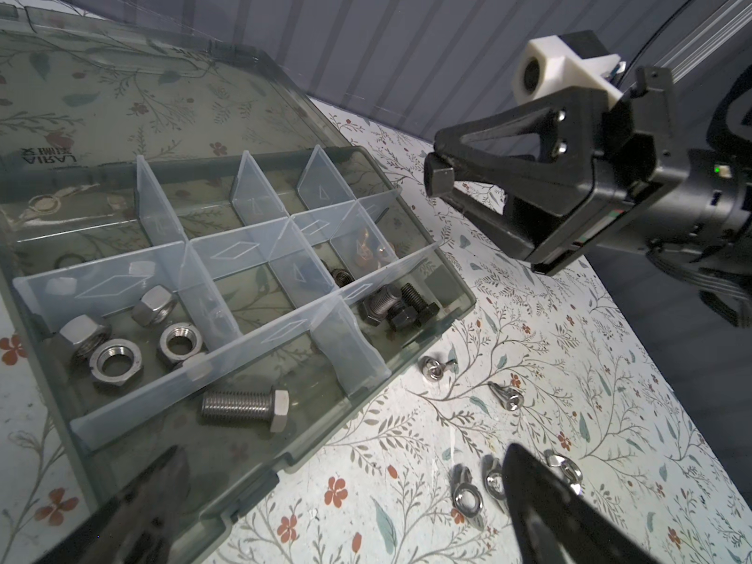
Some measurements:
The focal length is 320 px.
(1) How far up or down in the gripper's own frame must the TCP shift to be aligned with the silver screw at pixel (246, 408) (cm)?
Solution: 5.9 centimetres down
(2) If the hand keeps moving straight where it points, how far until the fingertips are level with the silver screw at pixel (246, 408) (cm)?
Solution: around 7.3 centimetres
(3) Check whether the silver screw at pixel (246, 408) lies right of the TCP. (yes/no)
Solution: no
